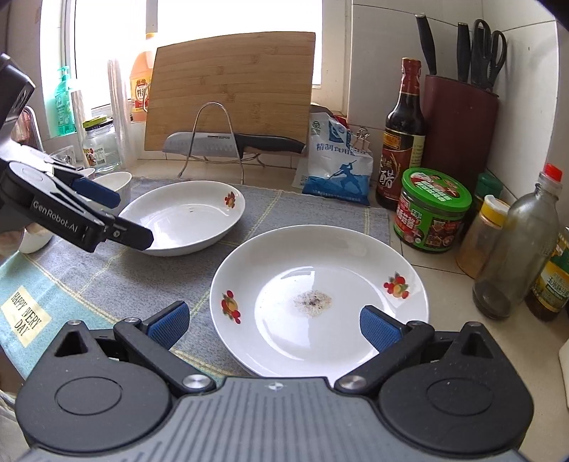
The surface at x=228, y=44 has a depth from the camera of 410 millimeters.
Measured point to point, the surface at x=228, y=44 and the surface at x=276, y=368 are 547 millimeters apart.
In camera coordinates, the surface at x=91, y=90 has a depth of 693 millimeters.
By my estimate, the surface at x=165, y=292 is 259 millimeters from the camera.
distance from the surface at x=165, y=292 to the surface at x=91, y=90 is roughly 961 millimeters
The estimated depth of the surface at x=276, y=368 from the camera is 178 millimeters.
In this image, the depth of the surface at x=229, y=171 is roughly 525 millimeters.
Taking depth into account, the surface at x=141, y=191 and the surface at x=229, y=171 are 184 millimeters apart.
